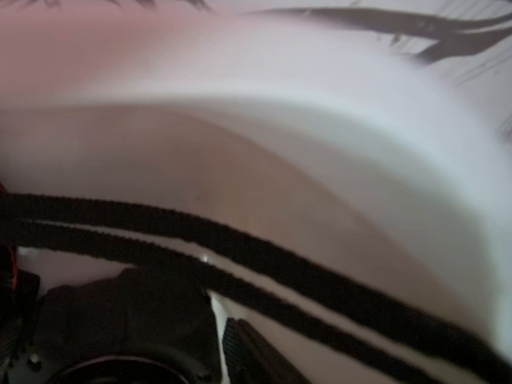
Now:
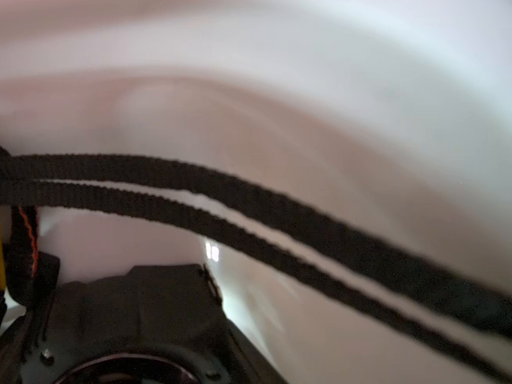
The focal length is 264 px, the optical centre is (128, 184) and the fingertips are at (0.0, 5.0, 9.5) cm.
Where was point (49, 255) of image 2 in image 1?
[30, 273]
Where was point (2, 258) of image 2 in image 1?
out of view
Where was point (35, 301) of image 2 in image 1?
[19, 307]
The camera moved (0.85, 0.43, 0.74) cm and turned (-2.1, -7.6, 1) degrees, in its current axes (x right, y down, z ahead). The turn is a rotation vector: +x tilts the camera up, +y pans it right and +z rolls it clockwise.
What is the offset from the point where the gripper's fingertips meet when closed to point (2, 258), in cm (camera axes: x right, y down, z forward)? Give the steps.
Match in image 1: out of view, so can't triangulate
Depth ~ 8.9 cm
Right of the camera = (x - centre x) * depth / focal length = (2 - 128) * 8.9 / 264 = -4.2 cm
Down from the camera = (y - centre y) * depth / focal length = (258 - 184) * 8.9 / 264 = 2.5 cm
From the fingertips = (right, down, depth) - fingertips = (-4.2, 2.5, 8.9) - (0.0, 5.0, 9.5) = (-4.2, -2.5, -0.6) cm
If I closed now, would that point be between the fingertips? no
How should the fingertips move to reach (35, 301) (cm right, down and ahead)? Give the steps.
Match in image 1: (19, 307)
Lens distortion: small
Corrected for the turn = (19, 307) rotated by (2.1, 7.6, -1) degrees = (61, 292)
Shift in x = 61 - 35 = 26 px
Pixels from centre = 61 - 128 = -67 px
Depth = (focal length * move right - pixels from centre * move ahead) / shift = (264 * 0.85 - (-67) * 0.74) / 26 = (224.4 - (-49.58)) / 26 = 273.98 / 26 = 10.5 cm
Right of the camera ~ -3.7 cm
Down from the camera ~ 4.4 cm
From the fingertips = (right, down, depth) - fingertips = (-3.7, 4.4, 10.5) - (0.0, 5.0, 9.5) = (-3.7, -0.6, 1.0) cm
If I closed now, would that point be between the fingertips? maybe
